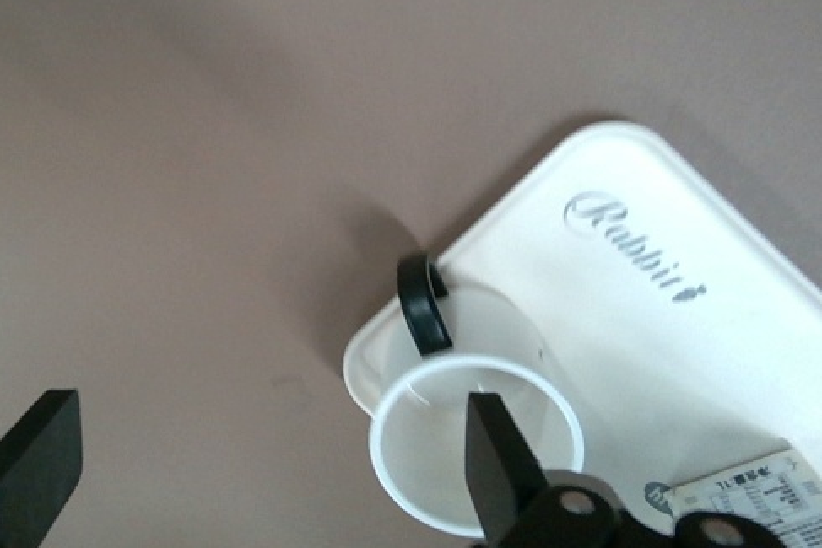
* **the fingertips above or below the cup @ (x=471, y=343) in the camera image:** below
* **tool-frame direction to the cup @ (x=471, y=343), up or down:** down
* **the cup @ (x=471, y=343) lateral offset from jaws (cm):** 8.2 to the right
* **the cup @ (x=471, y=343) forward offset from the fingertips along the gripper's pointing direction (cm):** 13.4
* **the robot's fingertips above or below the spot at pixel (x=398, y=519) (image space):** above
